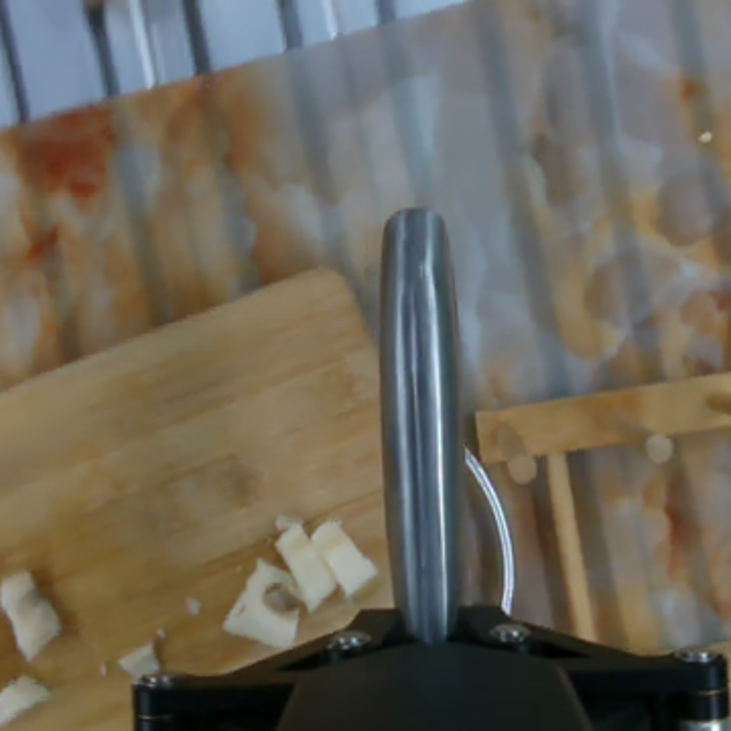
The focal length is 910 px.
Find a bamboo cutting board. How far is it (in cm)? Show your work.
Location: (112, 478)
Edge pixels: (18, 387), (122, 652)
Span in pixels = √((122 − 18)² + (652 − 387)²) = 285 px
Physical span ≈ 11.8 cm
Distance = focal length × physical span / span in pixels = 910 × 11.8 / 285 = 37.7 cm
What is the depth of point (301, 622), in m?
0.378
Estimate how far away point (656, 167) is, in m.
0.386
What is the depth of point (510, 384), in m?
0.392
